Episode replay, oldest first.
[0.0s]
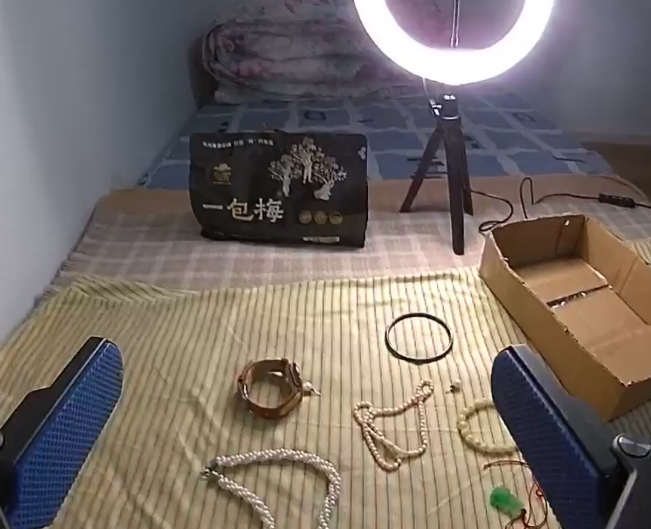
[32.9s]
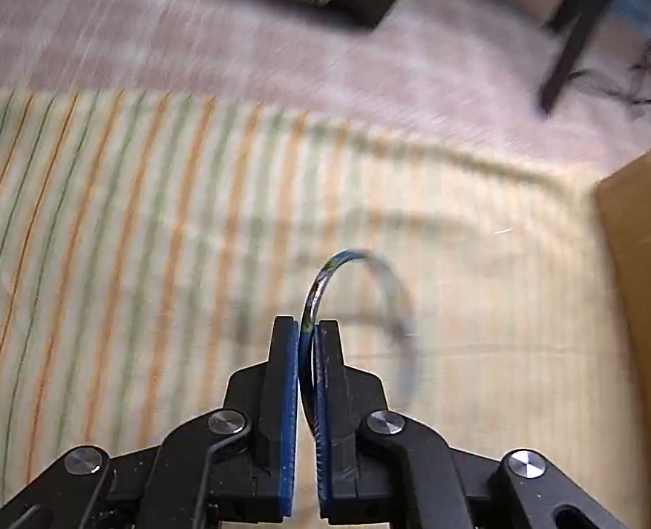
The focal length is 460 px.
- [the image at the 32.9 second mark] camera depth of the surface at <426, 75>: 23.3 centimeters
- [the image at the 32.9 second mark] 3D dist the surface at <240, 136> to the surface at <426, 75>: 11.8 centimeters
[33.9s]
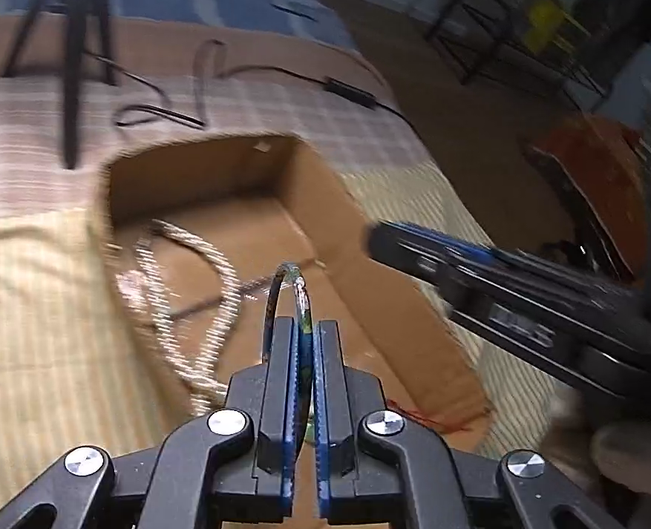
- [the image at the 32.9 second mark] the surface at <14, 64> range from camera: 15.3 centimeters
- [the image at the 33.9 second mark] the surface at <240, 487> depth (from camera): 7.2 centimeters
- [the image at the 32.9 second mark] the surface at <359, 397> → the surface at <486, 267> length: 12.6 centimeters
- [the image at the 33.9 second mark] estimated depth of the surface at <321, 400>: 9.3 centimeters
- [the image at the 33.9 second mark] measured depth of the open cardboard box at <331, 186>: 33.6 centimeters
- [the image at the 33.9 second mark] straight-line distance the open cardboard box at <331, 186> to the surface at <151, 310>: 15.7 centimeters
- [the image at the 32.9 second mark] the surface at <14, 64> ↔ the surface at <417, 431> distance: 20.7 centimeters
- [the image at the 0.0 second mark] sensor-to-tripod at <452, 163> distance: 57.2 centimeters
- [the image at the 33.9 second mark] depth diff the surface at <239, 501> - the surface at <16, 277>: -16.3 centimeters
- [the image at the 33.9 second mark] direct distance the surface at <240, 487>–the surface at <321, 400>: 2.7 centimeters
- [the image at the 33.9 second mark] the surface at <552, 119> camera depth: 222.0 centimeters
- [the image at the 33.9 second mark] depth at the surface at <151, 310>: 26.6 centimeters
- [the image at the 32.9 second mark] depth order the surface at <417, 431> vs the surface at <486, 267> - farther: the surface at <486, 267>
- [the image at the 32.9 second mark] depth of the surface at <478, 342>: 18.5 centimeters
